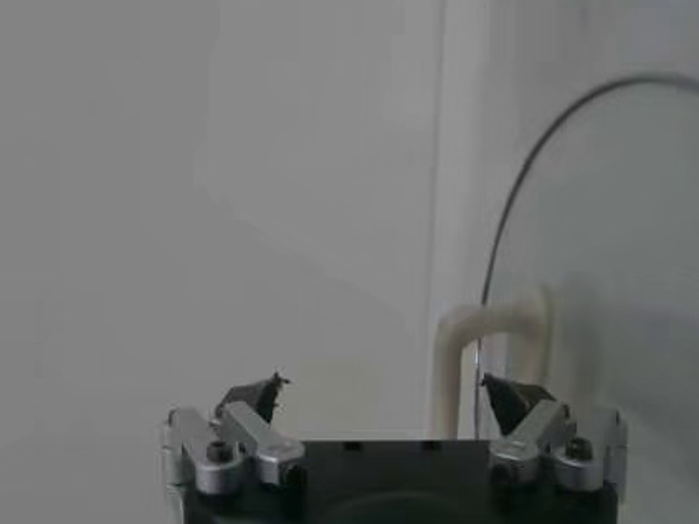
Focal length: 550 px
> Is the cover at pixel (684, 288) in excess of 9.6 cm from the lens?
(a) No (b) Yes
(b)
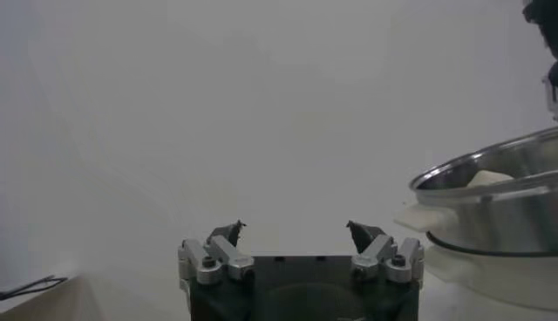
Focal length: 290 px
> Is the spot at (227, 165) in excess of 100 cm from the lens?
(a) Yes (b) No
(b)
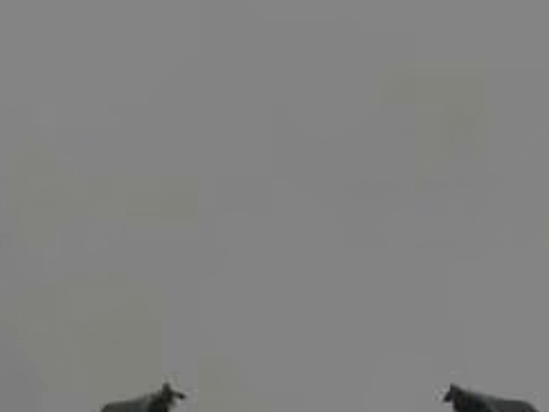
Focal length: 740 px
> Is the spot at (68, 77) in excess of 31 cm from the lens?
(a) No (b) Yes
(b)
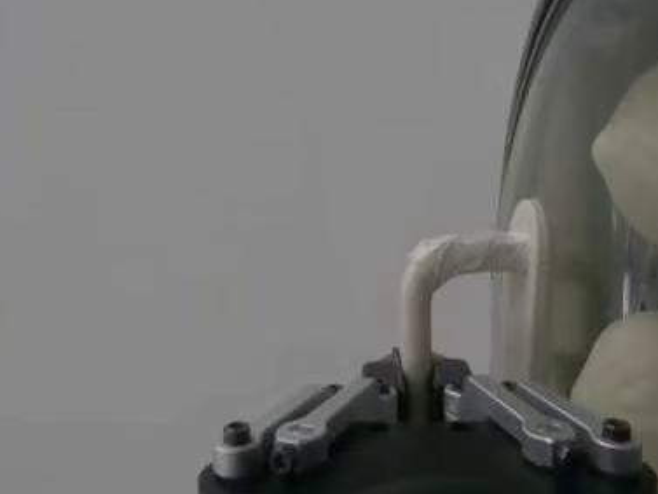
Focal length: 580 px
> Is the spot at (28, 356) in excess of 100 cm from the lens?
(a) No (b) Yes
(a)
